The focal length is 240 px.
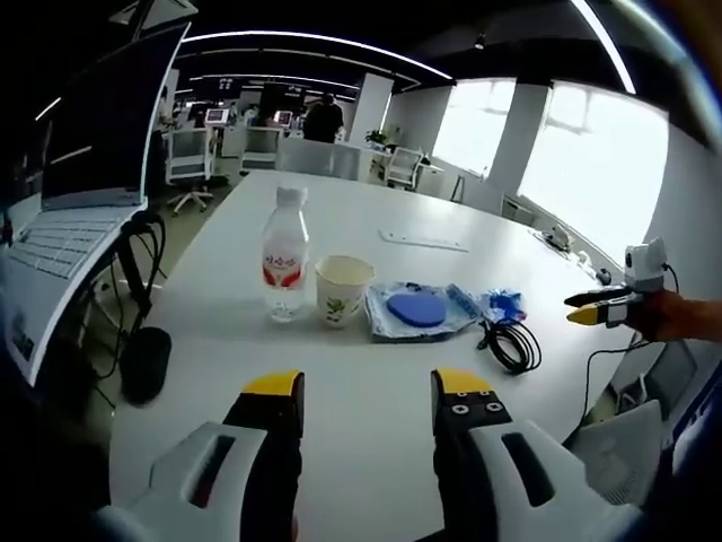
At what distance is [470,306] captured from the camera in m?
0.396

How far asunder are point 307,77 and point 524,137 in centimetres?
489.9

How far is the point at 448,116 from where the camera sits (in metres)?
3.831

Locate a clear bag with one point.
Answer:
(417, 311)

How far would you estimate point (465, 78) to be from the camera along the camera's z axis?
123.97 inches

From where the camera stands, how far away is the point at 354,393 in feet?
0.786

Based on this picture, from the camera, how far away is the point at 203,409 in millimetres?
165

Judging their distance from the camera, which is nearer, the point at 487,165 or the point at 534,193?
the point at 534,193

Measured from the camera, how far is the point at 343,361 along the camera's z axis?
27.3 centimetres

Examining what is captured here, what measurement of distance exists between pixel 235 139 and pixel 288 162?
14.328 feet

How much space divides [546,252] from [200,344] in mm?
1499

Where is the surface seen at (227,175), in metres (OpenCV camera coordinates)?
(-2.065, -1.358, 2.853)

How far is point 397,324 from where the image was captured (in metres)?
0.347

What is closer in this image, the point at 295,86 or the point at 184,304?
the point at 184,304

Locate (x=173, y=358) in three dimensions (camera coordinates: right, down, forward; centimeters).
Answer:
(-22.9, 10.6, 19.4)

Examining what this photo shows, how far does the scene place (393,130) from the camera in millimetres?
5571

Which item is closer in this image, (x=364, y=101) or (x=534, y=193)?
(x=534, y=193)

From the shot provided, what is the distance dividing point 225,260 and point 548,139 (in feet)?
11.016

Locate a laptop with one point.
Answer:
(68, 215)
